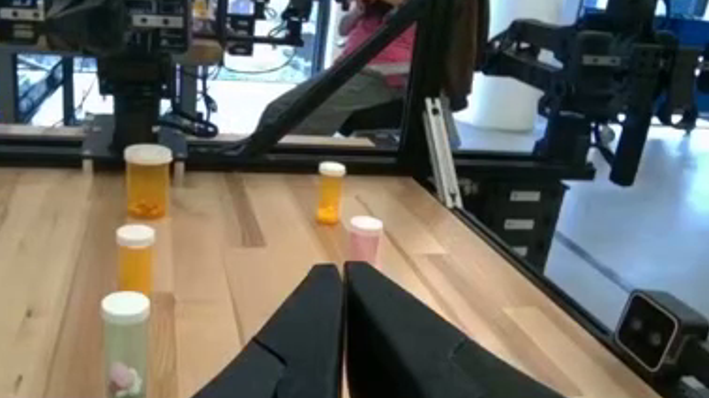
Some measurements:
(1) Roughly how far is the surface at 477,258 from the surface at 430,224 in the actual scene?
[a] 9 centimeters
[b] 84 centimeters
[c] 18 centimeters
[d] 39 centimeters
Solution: a
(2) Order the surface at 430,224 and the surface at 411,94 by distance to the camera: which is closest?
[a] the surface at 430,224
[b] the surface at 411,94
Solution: a
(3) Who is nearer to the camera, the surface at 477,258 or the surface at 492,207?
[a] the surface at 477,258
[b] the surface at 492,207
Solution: a
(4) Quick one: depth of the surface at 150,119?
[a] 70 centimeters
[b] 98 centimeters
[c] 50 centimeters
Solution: a
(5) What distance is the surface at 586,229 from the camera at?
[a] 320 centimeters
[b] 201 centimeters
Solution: a
